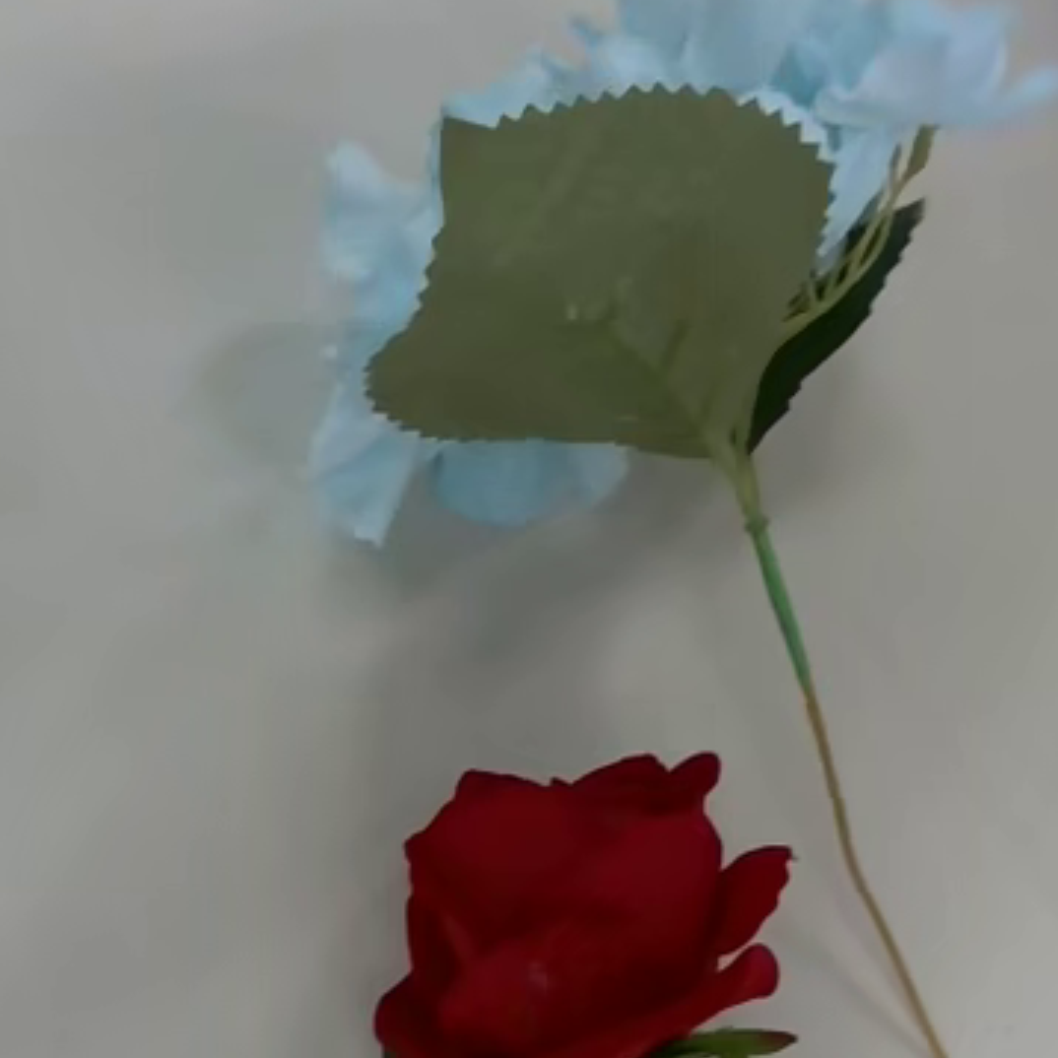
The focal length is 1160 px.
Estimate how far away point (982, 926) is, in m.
0.360
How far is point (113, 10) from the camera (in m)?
0.262
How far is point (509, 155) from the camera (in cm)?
16.2
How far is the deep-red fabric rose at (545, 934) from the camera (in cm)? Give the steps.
Actual span ≈ 7.5 cm
Edge pixels: (409, 948), (768, 912)
Apparent span = √((768 − 409)² + (948 − 912)²) = 361 px
Distance from the camera = focal length × actual span ÷ apparent span = 1160 × 7.5 ÷ 361 = 24.1 cm
